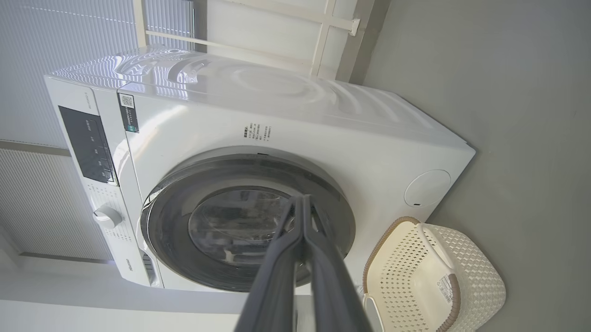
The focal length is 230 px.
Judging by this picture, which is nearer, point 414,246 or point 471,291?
point 471,291

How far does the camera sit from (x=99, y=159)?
39.9 cm

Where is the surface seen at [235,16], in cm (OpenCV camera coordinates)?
(-24.4, -62.6, 92.9)

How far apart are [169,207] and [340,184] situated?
0.331 metres

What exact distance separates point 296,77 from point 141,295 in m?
1.715

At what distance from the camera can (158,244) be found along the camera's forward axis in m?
0.467

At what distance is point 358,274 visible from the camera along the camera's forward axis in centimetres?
65.5

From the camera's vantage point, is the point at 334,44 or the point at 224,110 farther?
the point at 334,44

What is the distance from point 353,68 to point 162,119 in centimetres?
89.1

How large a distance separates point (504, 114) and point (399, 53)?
0.495 metres

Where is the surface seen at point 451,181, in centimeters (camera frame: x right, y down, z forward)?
(33.6, 3.3, 47.7)

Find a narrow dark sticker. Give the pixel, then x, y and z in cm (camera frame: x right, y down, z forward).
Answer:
(128,113), at (-25.9, -8.4, 34.8)

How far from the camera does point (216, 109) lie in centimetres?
35.3

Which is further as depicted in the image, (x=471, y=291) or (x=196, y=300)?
(x=196, y=300)

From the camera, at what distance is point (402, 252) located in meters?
0.552

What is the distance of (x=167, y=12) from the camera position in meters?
0.893

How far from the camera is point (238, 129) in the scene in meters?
0.371

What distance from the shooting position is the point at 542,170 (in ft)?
1.104
